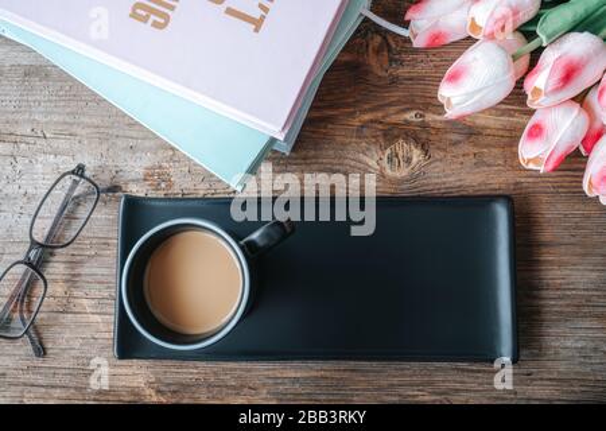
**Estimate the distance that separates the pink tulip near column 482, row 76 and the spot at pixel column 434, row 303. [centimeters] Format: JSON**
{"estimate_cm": 15.8}

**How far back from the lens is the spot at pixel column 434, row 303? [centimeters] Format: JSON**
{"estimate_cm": 65.7}

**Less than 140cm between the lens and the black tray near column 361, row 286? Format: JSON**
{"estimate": true}

